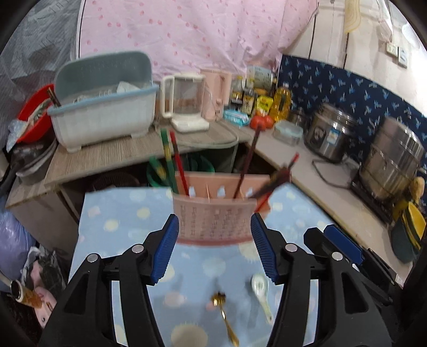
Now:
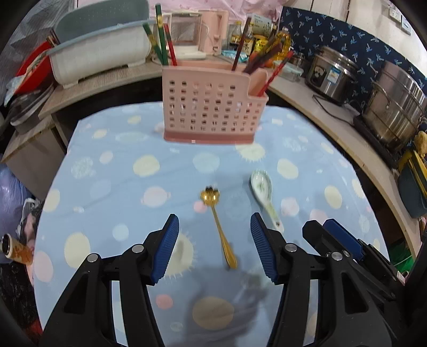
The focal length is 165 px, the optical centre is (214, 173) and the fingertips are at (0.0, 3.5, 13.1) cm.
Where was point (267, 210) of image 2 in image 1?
[262, 306]
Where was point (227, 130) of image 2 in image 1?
[232, 236]
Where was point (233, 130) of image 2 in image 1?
[237, 235]
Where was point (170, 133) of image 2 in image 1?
[181, 240]
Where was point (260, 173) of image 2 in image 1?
[259, 275]
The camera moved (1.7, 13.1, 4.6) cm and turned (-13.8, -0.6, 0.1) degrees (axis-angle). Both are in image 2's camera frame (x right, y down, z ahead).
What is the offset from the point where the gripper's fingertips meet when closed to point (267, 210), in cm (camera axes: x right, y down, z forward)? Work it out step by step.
Same point in image 1: (262, 306)
Lens distortion: too large to triangulate
Estimated depth ≈ 21.7 cm
Right of the camera ≈ 7.4 cm
Down from the camera ≈ 5.1 cm
From the fingertips = (right, down, depth) - fingertips = (7.4, 5.1, 21.7) - (0.0, 3.5, 13.1) = (7.4, 1.6, 8.6) cm
Would closing now pinch that exact spot? no
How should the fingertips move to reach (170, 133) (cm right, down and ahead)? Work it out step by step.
Same point in image 1: (181, 240)
Lens distortion: too large to triangulate
Estimated depth ≈ 29.9 cm
Right of the camera ≈ -8.3 cm
Down from the camera ≈ -7.6 cm
From the fingertips = (right, down, depth) - fingertips = (-8.3, -7.6, 29.9) - (0.0, 3.5, 13.1) = (-8.3, -11.1, 16.8) cm
Would closing now pinch that exact spot? no
